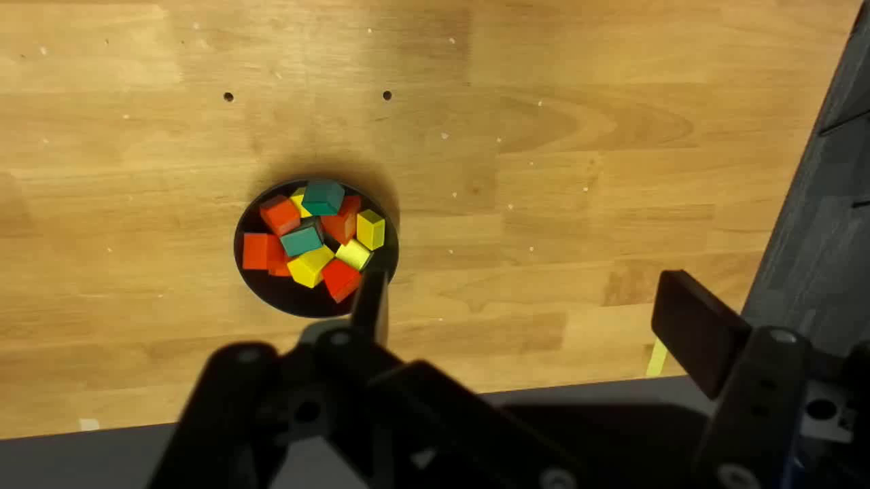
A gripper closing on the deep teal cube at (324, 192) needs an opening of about 4.0cm.
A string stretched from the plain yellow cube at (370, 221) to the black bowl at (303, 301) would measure 12.9cm.
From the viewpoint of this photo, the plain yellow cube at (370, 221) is 54.2cm away.
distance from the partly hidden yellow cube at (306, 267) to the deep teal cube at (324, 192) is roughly 8.8cm
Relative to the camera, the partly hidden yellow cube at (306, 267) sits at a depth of 55.6cm.
